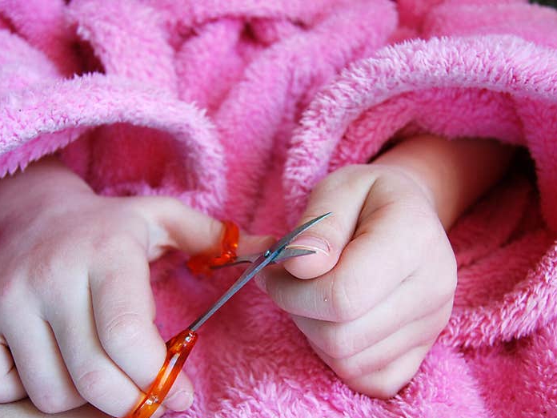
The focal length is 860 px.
If I drew a straight line from the scissors near <190, 332> to the metal scissor blade near <254, 270>, how long would it be?
Answer:
Around 1.3 inches, point to point.
how far the orange plastic grip near <161, 380> from point <237, 189>
Answer:
That's roughly 4.1 inches.
When you look at this picture and think about how far things are from the camera, which would you say is nearer, point <131, 138> or the scissors near <190, 332>?
Answer:
That would be the scissors near <190, 332>.
Which is the more faraway one, the metal scissor blade near <254, 270> or point <237, 189>?
Answer:
Probably point <237, 189>.
Estimate the distance between the camera and the orange plastic grip near <161, 380>.
Answer:
About 10.3 inches from the camera.
